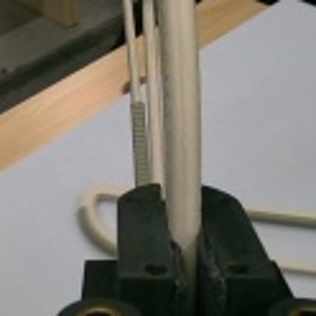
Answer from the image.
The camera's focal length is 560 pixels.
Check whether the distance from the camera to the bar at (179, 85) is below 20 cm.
Yes
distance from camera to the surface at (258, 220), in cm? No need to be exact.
Approximately 47 cm
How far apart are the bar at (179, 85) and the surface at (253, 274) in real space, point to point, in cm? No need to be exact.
Approximately 3 cm
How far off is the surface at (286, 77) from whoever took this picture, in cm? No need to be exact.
Approximately 62 cm
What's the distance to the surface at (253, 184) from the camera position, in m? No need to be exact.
Approximately 0.50 m
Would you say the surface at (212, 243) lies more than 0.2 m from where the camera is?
No
